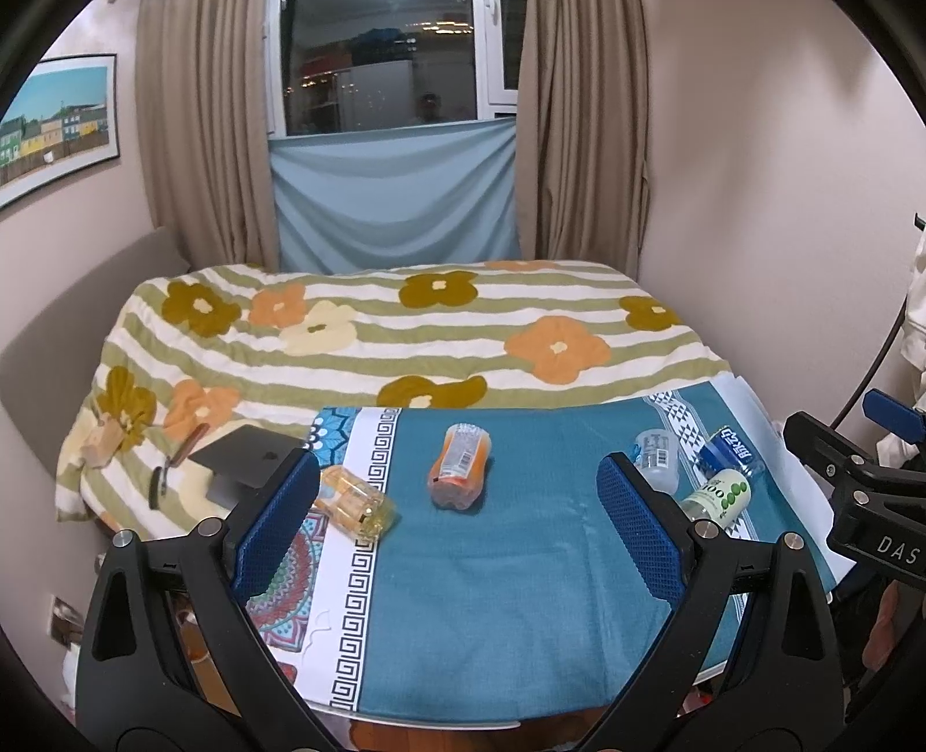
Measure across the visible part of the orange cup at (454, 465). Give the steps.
True size ≈ 5.5 cm
Edges: (435, 462), (485, 471)
Size in pixels = √((485 − 435)² + (471 − 462)²) = 51 px
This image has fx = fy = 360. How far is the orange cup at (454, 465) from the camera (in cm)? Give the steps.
Distance from the camera = focal length × true size ÷ size in pixels = 360 × 5.5 ÷ 51 = 38.8 cm
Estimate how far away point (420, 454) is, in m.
0.445
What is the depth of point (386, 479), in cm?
41.3
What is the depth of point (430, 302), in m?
1.111
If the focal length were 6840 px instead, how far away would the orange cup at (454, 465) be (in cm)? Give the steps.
Distance from the camera = focal length × true size ÷ size in pixels = 6840 × 5.5 ÷ 51 = 737.6 cm
